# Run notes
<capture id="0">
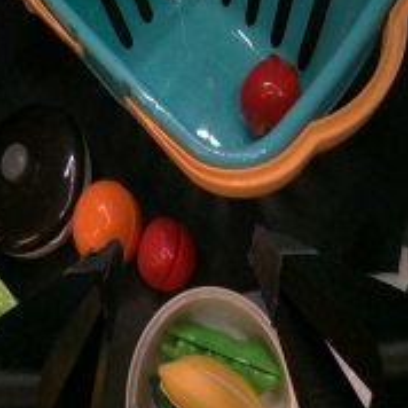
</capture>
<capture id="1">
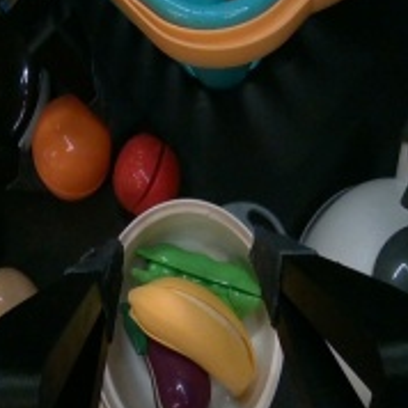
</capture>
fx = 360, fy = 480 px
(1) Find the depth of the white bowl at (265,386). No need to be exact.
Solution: Approx. 0.22m
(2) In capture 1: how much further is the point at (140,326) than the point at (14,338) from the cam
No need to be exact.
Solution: Approx. 0.16m
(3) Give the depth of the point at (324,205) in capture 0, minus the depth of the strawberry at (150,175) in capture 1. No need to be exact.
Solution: 0.06m
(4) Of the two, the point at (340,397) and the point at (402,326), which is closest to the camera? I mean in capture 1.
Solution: The point at (402,326)
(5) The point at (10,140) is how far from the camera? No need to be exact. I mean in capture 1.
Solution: Approx. 0.26m
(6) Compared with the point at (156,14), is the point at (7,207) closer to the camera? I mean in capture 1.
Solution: No
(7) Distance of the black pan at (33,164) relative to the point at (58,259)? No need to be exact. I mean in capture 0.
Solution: Approx. 0.07m
